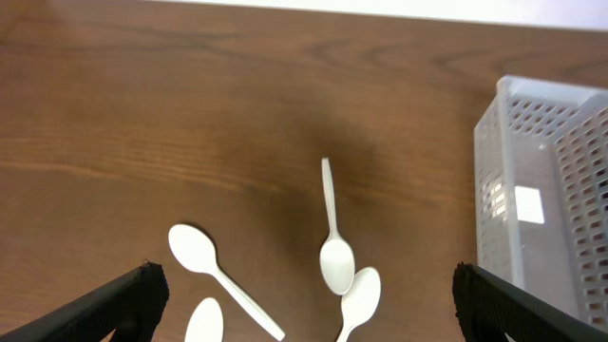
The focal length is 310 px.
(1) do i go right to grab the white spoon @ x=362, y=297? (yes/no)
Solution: yes
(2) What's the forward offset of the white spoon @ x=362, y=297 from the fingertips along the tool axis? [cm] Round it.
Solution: 16 cm
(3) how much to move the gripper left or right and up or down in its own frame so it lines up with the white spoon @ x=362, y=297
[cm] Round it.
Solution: right 6 cm / down 19 cm
